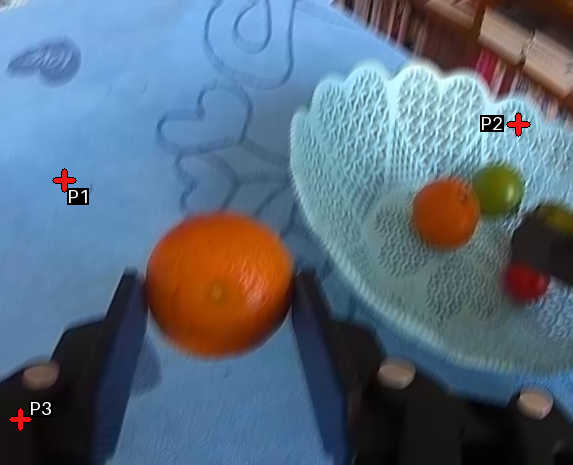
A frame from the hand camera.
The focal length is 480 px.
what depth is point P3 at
65 mm
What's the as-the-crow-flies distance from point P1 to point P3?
239 mm
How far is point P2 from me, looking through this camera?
299 mm
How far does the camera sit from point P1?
274 mm
